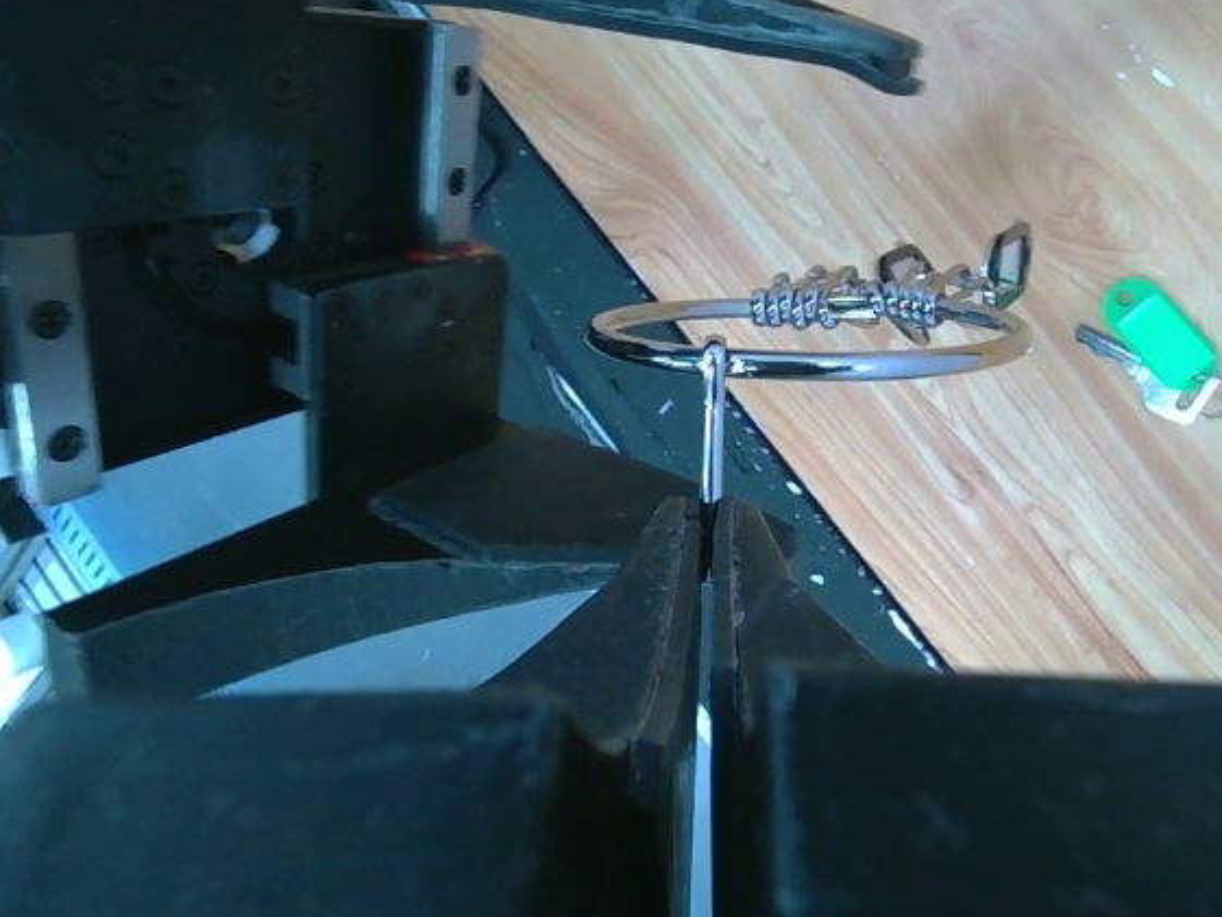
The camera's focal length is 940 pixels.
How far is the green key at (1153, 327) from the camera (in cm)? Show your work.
True size ≈ 4.7 cm
Endpoints: (1115, 285), (1201, 380)
Size in the image = √((1201 − 1115)² + (380 − 285)²) = 128 px
Depth = focal length × true size ÷ size in the image = 940 × 4.7 ÷ 128 = 34.5 cm
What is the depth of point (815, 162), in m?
0.388
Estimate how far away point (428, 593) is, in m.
0.162
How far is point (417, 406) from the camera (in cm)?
18.7
